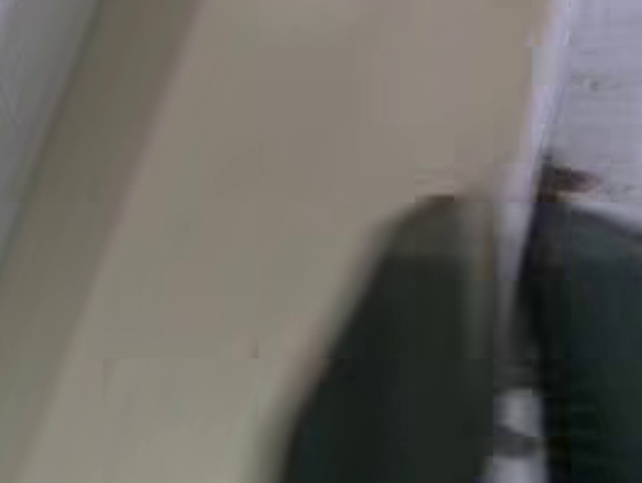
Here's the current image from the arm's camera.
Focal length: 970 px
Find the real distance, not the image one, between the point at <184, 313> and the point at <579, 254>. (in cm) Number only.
5.3
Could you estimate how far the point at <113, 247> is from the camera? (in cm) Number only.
11.7
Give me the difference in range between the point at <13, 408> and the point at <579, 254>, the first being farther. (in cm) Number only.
3.6
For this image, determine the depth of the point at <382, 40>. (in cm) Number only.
11.4
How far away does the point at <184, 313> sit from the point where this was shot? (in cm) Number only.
11.7
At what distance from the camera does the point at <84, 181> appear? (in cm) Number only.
11.7
